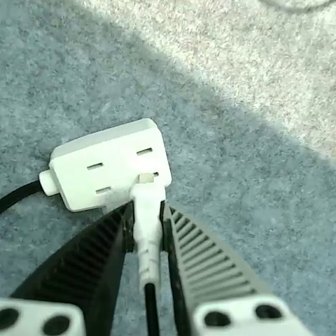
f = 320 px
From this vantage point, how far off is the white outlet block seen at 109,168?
135 mm

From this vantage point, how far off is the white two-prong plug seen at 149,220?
124 mm

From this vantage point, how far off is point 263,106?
171 mm

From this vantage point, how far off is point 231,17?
153 mm

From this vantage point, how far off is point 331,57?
175 mm

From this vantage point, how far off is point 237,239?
192 mm

